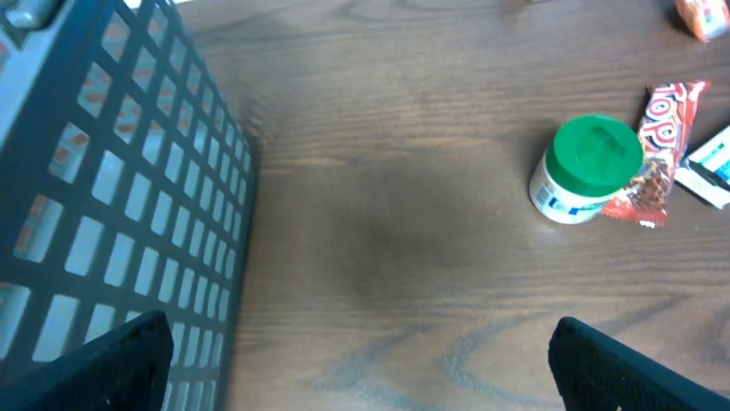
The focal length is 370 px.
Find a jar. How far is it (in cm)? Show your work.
Location: (591, 160)
Opposite edges: (543, 213), (622, 122)
Size in the image = √((622 - 543)² + (213 - 122)²) = 121 px
Physical size ≈ 9.8 cm
Distance = focal length · physical size / size in the image = 370 · 9.8 / 121 = 30.0 cm
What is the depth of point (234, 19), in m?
0.545
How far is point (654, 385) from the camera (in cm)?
6.5
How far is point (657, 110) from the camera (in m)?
0.360
